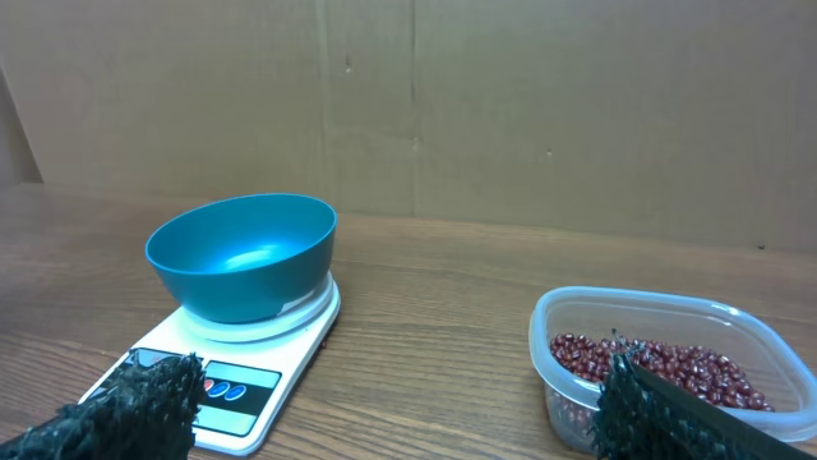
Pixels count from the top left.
Question: When adding a border on one side to centre the blue bowl seen at [239, 256], which side gets the border, right or left?
Answer: left

Question: If you counted objects on each side of the photo's vertical midline, which side's count, right or left, would include the white scale seen at [257, 355]?
Answer: left

